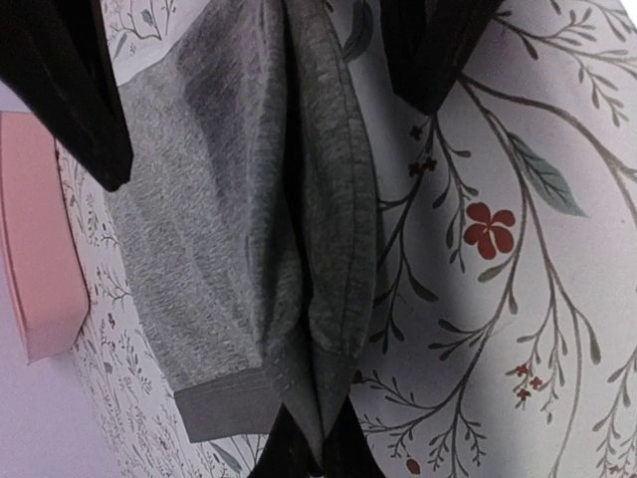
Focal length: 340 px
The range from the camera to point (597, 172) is 7 centimeters.
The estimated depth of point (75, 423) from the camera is 42 centimeters.
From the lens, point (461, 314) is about 10 centimeters away.
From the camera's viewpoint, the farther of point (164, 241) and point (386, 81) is point (164, 241).
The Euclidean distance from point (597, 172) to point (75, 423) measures 70 centimeters.
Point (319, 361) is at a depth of 8 centimeters.
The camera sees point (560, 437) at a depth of 8 centimeters.
